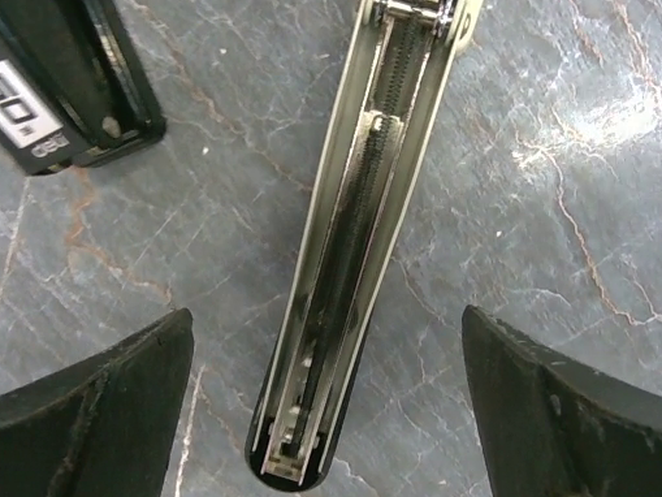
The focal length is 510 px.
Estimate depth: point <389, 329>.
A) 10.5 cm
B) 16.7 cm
B
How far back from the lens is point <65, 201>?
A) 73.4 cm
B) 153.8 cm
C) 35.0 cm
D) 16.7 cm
D
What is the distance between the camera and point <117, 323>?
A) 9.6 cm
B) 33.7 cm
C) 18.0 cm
C
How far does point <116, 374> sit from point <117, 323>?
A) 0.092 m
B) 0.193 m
A
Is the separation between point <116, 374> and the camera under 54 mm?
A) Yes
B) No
B
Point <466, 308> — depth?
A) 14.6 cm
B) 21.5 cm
A
